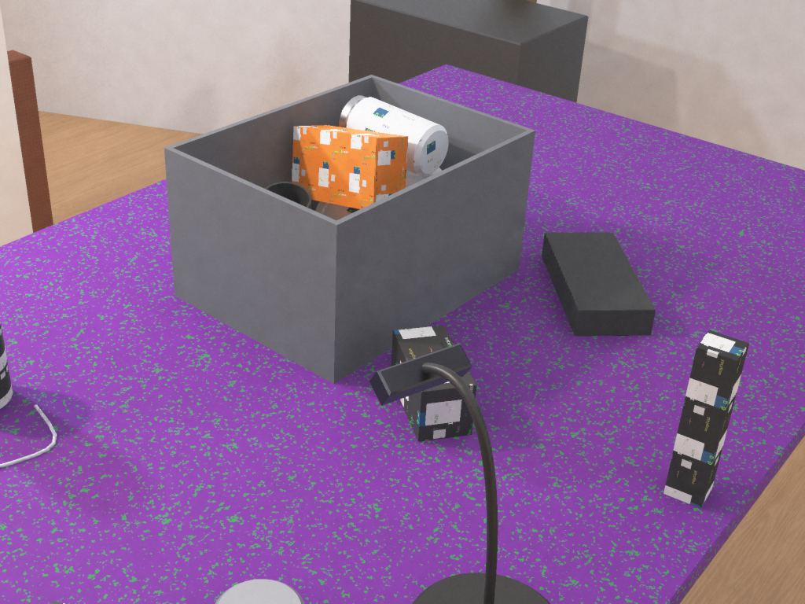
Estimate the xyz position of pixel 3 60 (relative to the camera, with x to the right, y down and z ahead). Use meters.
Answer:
(-0.960, -0.580, 2.624)

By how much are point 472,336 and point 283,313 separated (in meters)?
0.261

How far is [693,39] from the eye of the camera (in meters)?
3.581

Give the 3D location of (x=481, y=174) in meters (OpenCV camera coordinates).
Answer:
(0.104, -0.167, 1.431)

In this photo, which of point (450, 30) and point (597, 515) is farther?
point (450, 30)

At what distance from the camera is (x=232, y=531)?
3.663 ft

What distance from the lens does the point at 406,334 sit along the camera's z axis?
1.315 metres

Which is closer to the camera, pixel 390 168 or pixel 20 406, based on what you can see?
pixel 20 406

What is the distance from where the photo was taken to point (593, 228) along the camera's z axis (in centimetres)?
173.8

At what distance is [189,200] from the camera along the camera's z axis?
1.396 metres

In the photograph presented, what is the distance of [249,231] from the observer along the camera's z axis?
1.339m

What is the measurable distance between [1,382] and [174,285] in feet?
1.005

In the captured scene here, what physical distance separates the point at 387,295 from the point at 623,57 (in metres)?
2.555

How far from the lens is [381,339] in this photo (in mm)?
1391

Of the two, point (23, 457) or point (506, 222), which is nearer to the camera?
point (23, 457)

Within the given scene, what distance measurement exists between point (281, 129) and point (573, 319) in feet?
1.593

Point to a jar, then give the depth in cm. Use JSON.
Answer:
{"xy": [399, 123], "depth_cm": 151.8}

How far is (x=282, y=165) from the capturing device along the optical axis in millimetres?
1564
